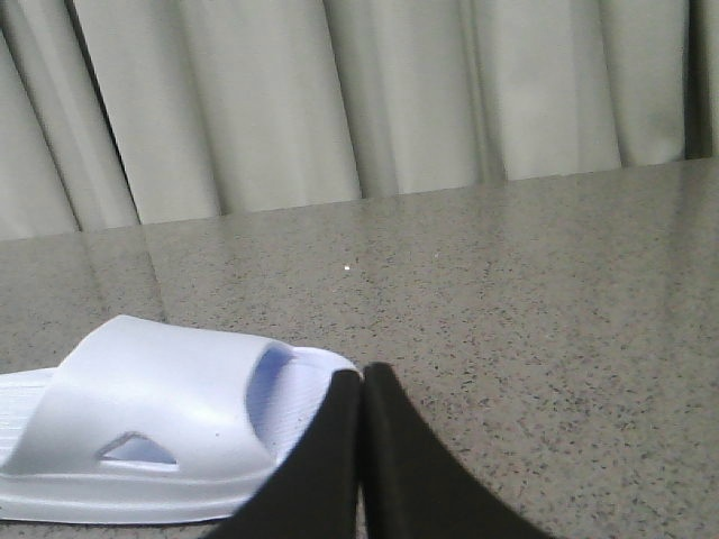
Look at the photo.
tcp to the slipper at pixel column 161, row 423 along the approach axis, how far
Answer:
8.2 cm.
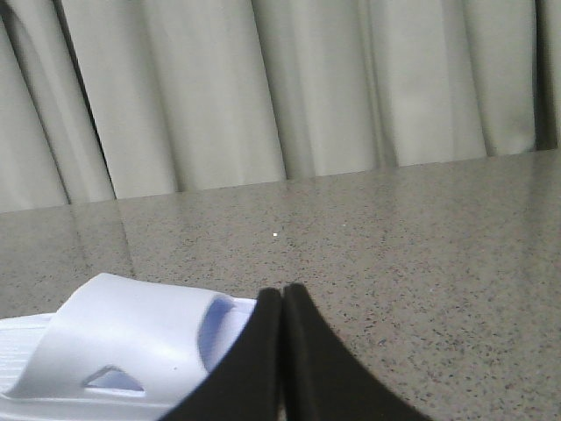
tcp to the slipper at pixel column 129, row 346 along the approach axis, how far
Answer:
8.4 cm.
